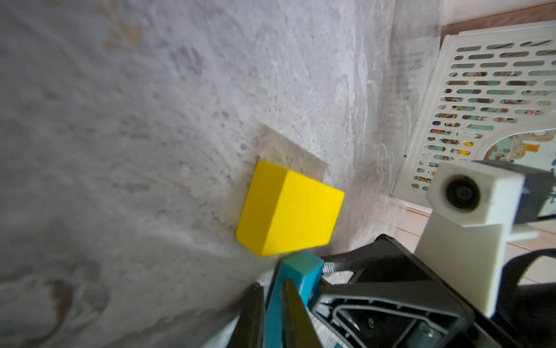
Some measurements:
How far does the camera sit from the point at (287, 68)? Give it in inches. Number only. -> 2.9
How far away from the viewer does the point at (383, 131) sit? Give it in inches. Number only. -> 7.5
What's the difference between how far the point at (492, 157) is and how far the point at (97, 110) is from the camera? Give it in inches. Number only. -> 10.0
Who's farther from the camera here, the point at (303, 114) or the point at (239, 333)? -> point at (303, 114)
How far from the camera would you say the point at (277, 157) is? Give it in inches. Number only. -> 3.2
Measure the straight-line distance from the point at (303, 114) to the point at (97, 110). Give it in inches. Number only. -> 2.8
